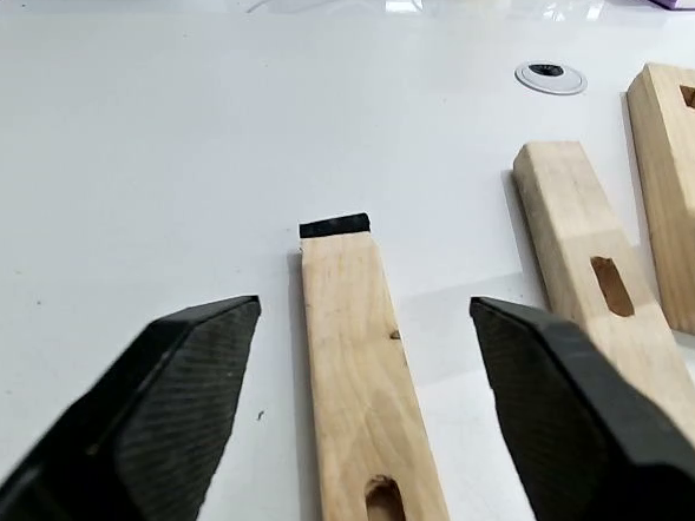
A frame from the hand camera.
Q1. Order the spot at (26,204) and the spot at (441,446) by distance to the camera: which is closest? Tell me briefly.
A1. Going with the spot at (441,446).

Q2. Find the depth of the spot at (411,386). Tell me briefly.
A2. About 123 millimetres.

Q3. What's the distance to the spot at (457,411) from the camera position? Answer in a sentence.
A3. I'd say 133 millimetres.

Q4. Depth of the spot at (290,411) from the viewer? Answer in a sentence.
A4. The depth is 134 millimetres.

